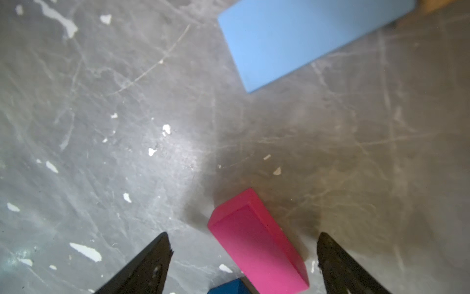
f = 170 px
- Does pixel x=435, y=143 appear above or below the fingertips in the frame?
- above
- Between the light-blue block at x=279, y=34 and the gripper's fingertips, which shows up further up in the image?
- the light-blue block at x=279, y=34
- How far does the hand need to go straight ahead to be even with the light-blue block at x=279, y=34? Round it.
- 0.01 m
